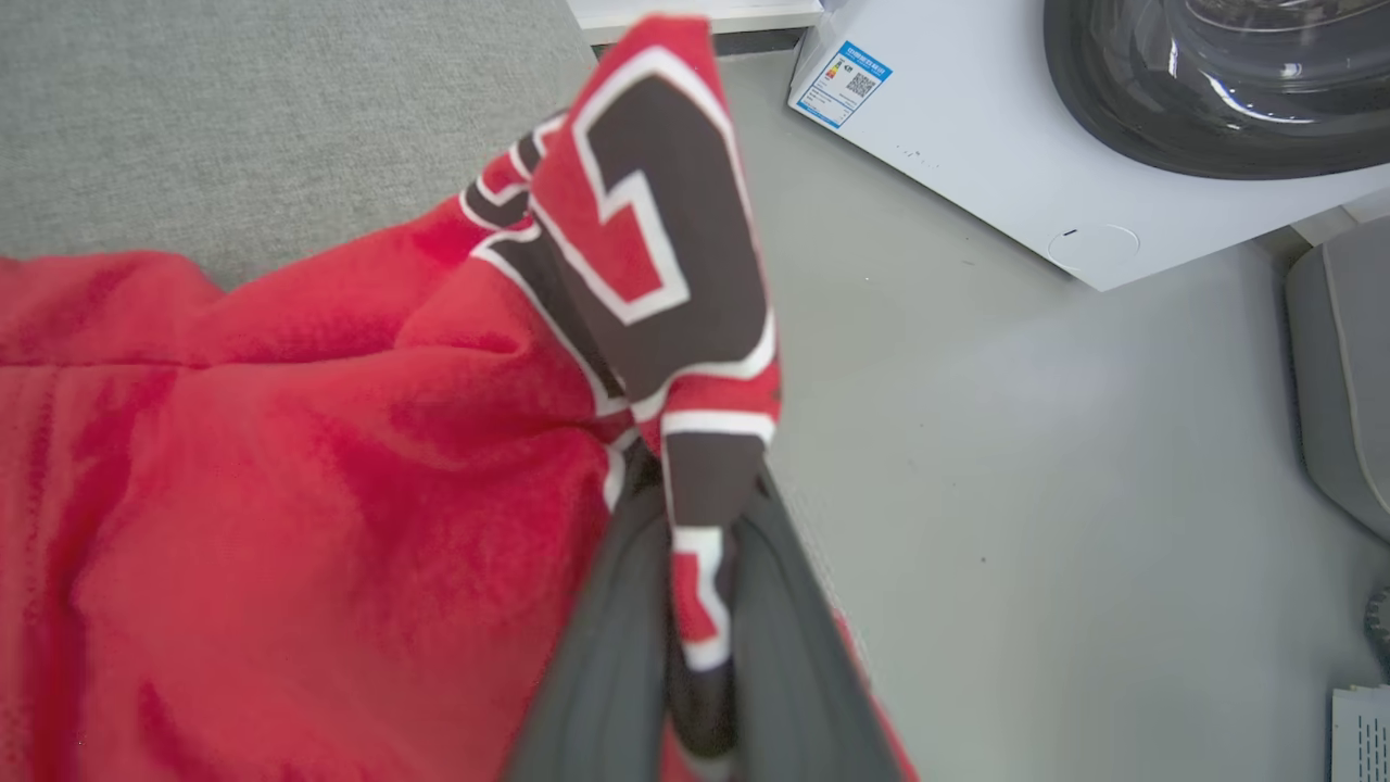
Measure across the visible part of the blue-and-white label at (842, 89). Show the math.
Real size ~ 9.5 cm
Opposite edges: (820, 119), (869, 55)
Apparent size = sqrt((869 - 820)**2 + (119 - 55)**2) = 81 px
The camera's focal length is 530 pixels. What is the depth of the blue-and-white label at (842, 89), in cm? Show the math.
Distance from the camera = focal length * real size / apparent size = 530 * 9.5 / 81 = 62.2 cm
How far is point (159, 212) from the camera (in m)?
0.14
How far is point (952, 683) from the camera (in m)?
0.56
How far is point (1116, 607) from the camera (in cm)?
66.8
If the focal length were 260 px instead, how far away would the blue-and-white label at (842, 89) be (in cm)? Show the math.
Distance from the camera = focal length * real size / apparent size = 260 * 9.5 / 81 = 30.5 cm
